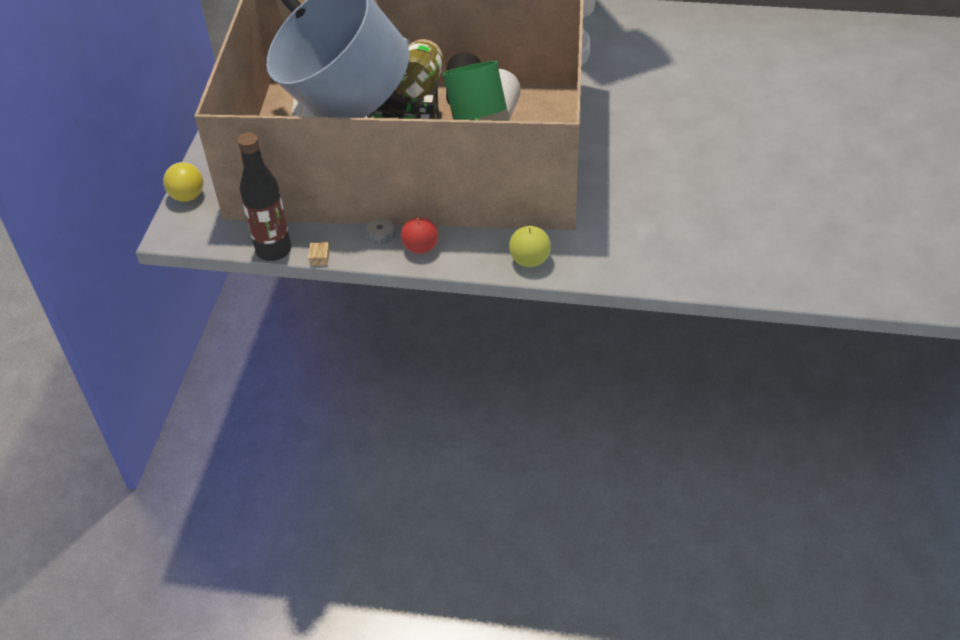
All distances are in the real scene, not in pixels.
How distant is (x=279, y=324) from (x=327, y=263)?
3.099ft

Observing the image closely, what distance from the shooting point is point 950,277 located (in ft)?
5.903

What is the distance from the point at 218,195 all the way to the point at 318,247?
19.8 cm

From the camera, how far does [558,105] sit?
2123mm

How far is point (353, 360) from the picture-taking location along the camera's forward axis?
2.686 meters

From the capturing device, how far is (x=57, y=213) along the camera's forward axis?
202.0 centimetres

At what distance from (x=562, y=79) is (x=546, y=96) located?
0.049m

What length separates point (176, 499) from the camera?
244.2cm

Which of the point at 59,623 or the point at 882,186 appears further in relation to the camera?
the point at 59,623

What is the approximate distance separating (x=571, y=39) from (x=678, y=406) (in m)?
0.895

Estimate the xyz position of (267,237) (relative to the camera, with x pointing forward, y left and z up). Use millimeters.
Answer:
(1837, 342, 133)

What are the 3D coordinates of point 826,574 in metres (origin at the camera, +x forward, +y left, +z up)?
(2.269, -0.689, -0.506)

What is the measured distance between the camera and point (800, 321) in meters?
1.775

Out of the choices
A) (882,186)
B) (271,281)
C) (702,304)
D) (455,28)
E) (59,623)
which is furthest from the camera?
(271,281)

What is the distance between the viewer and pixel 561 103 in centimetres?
212.7

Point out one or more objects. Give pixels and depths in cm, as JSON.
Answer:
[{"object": "bottle", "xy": [262, 203], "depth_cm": 178.4}, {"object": "ball", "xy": [183, 182], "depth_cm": 193.5}]

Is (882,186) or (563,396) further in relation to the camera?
(563,396)

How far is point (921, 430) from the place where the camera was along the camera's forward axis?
2.495 m
